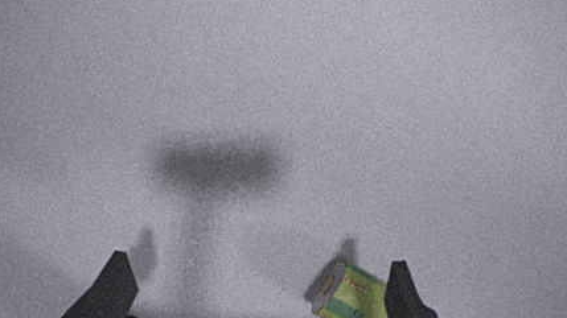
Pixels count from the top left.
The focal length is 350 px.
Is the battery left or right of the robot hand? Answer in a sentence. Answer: Aligning the TCP with the battery requires a shift to the right.
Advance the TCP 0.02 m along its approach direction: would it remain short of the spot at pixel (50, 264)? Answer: Yes
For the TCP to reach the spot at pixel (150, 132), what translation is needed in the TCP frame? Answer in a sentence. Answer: To touch the spot at pixel (150, 132), the robot must shift its gripper 0.069 m to the left, 0.036 m up and 0.077 m forward.
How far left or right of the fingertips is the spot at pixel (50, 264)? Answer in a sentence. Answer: The lateral offset of the spot at pixel (50, 264) from the gripper fingertips is 0.158 m to the left.
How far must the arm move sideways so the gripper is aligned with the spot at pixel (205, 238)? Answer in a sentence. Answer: I need to move sideways to line up with the spot at pixel (205, 238), and the move is 0.035 m to the left.
